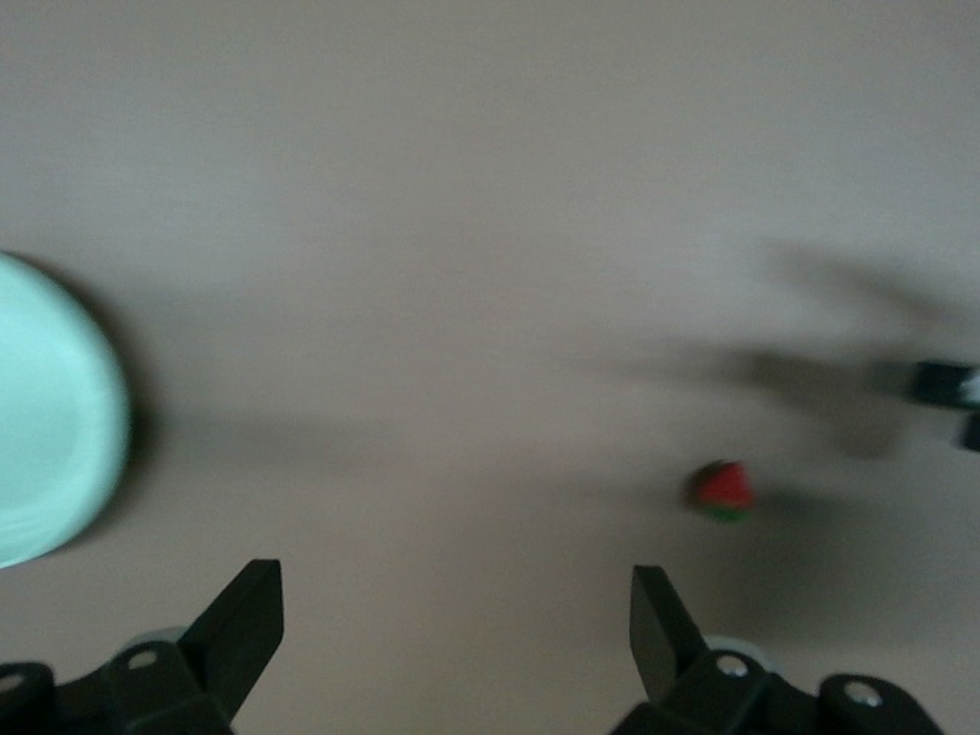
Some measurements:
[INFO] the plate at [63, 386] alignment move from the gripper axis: 25.2 cm left, 3.7 cm up
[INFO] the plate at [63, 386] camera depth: 35.8 cm
